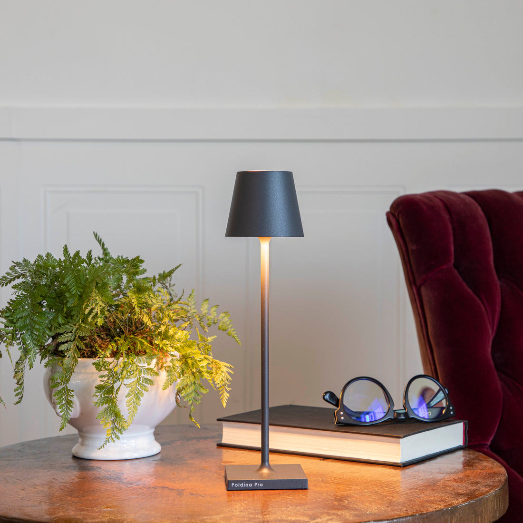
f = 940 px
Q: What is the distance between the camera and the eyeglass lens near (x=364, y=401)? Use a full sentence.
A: From the look of it, the eyeglass lens near (x=364, y=401) is 124 centimeters from the camera.
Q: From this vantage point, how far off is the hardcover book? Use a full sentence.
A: In camera coordinates, the hardcover book has a depth of 120 centimeters.
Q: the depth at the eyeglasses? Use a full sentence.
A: The eyeglasses lie at roughly 124 centimeters from the camera.
